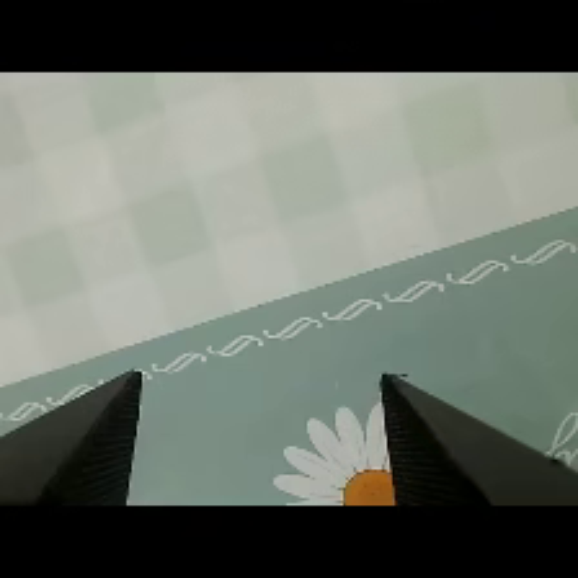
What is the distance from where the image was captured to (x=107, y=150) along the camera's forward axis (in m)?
0.339

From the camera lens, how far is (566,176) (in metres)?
0.318

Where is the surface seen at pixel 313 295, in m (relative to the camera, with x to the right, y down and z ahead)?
(0.025, -0.002, 0.345)

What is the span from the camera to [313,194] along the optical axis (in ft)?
1.092

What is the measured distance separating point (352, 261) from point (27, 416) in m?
0.218

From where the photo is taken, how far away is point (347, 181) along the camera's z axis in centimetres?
32.9

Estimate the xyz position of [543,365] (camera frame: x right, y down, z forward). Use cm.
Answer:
(15.0, 3.7, 34.0)

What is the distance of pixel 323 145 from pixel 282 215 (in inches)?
1.68

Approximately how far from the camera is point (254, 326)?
352 mm

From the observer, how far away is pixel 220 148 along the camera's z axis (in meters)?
0.332

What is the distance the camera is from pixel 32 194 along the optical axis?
13.71 inches

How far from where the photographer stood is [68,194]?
0.346 meters

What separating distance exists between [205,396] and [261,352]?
4.4 cm

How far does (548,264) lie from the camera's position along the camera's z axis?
0.328 m

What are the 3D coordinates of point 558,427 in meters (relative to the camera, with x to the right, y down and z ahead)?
(0.162, 0.072, 0.346)

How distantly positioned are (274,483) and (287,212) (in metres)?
0.162

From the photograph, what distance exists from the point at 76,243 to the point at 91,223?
15mm

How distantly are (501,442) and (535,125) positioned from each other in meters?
0.263
